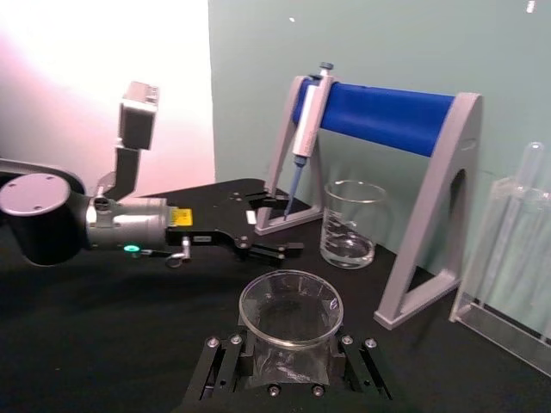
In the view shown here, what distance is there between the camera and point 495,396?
333 mm

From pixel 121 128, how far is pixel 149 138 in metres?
0.021

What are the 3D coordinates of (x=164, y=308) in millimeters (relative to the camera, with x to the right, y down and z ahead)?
(-138, 130, 430)

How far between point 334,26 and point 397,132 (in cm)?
29.0

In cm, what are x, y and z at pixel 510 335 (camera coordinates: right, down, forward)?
(28.2, 15.3, 40.0)

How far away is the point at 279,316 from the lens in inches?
6.88

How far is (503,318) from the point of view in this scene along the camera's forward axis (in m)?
0.434

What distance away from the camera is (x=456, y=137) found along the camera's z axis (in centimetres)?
34.7

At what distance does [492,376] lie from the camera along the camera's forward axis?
1.158 ft

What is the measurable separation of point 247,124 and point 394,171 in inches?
18.30

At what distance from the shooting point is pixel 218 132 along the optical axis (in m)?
1.057

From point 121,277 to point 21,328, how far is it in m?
0.127

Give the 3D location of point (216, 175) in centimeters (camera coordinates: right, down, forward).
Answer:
(-19.1, -10.4, 114.3)

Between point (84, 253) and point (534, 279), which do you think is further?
point (84, 253)

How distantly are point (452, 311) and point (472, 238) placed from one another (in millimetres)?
107

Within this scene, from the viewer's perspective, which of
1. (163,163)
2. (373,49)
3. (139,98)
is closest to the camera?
(139,98)

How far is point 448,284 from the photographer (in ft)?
1.544

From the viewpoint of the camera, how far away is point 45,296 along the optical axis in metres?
0.443

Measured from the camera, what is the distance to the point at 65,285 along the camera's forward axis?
0.466 m

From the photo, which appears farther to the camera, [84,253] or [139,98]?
[84,253]

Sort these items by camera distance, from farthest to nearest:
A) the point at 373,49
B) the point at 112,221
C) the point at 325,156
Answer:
the point at 325,156 → the point at 373,49 → the point at 112,221

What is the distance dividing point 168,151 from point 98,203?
74.0 cm

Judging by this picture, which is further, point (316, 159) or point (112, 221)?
point (316, 159)
